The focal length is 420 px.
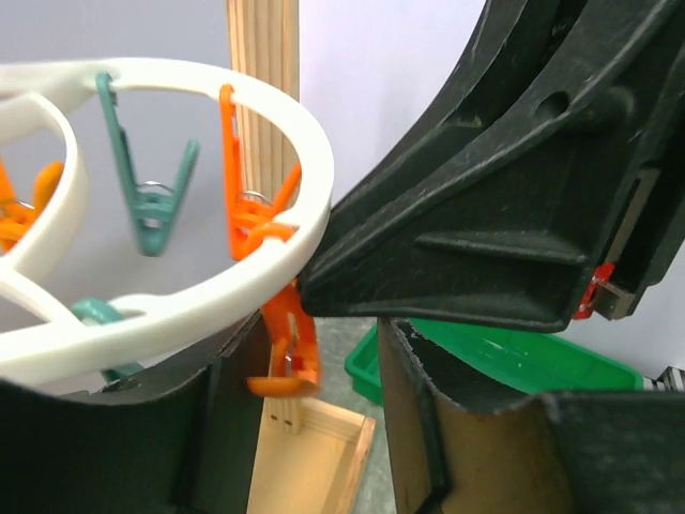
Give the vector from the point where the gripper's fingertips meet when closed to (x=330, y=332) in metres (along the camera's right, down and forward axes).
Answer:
(-0.012, 0.106, 0.566)

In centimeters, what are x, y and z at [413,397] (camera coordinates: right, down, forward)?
(1.3, 2.5, 7.4)

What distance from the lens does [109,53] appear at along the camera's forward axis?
1.314 ft

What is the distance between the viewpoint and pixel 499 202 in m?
0.112

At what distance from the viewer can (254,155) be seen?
32.9 cm

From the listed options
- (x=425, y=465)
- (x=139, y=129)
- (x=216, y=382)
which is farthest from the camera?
(x=139, y=129)

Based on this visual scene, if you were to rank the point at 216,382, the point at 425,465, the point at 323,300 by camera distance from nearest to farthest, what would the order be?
the point at 425,465, the point at 216,382, the point at 323,300

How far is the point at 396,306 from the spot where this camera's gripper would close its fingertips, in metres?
0.038

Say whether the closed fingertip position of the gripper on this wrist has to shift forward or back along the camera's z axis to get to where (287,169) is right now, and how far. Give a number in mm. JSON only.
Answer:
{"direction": "forward", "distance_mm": 179}

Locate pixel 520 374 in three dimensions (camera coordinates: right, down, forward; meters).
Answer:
(0.288, 0.184, 0.668)

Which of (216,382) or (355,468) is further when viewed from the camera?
(355,468)

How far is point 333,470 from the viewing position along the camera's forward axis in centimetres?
52.1

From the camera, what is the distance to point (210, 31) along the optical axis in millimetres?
509

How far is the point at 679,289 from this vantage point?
62.7 cm

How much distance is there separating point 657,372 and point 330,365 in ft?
1.848

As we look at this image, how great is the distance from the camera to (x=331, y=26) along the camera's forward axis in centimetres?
62.8

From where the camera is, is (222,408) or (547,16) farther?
(547,16)

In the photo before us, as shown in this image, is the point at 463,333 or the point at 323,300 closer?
the point at 323,300

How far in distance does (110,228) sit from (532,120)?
0.468 meters

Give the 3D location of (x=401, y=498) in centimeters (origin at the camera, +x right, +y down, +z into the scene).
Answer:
(1.3, 5.1, 8.9)

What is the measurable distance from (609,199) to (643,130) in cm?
1.8

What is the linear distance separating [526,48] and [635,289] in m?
0.077

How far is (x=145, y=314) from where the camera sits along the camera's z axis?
3.41 inches

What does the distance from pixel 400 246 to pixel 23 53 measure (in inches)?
15.40

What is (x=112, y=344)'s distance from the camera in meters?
0.084

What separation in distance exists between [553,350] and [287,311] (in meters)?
0.666

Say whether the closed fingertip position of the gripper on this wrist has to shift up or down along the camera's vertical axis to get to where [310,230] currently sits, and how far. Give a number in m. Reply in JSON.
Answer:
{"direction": "up", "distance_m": 0.025}
